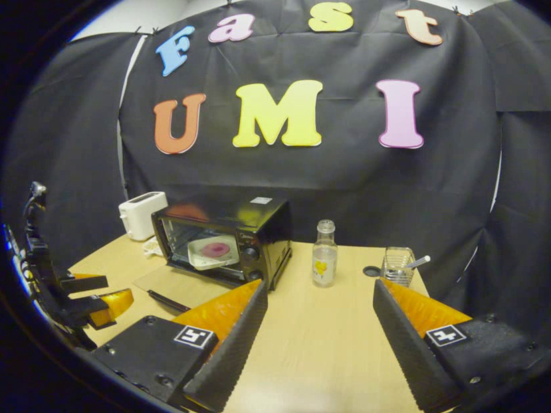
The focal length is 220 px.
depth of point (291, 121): 70cm
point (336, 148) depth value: 68cm
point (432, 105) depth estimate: 51cm
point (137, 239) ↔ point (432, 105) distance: 127cm
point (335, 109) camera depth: 64cm
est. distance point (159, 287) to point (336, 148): 75cm
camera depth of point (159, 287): 50cm
